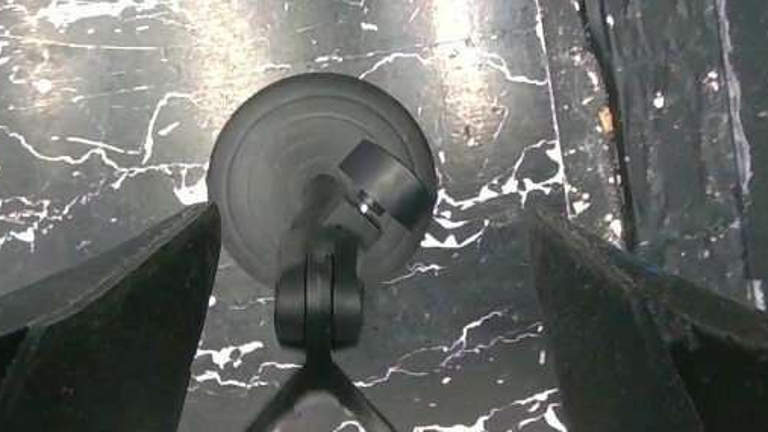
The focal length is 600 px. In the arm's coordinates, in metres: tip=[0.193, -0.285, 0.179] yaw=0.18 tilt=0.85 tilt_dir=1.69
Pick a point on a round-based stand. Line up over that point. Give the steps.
Round-based stand: at (288, 137)
Where the gripper would land: (352, 176)
Gap right in the picture ~ -0.034 m
Gap up in the picture ~ 0.020 m
Picture right, in the arm's axes = (cos(yaw), sin(yaw)) = (cos(0.18), sin(0.18)) = (0.984, 0.179)
Picture up, in the arm's axes = (-sin(yaw), cos(yaw)) = (-0.179, 0.984)
Move = gap right * picture right + gap up * picture up = -0.034 * (0.984, 0.179) + 0.020 * (-0.179, 0.984) = (-0.037, 0.014) m
Target = tip + move = (0.193, -0.285) + (-0.037, 0.014) = (0.156, -0.271) m
Length of the move = sqrt((-0.037)**2 + 0.014**2) = 0.040 m
Already lined up (within 0.02 m)? 0.040 >= 0.02, so no
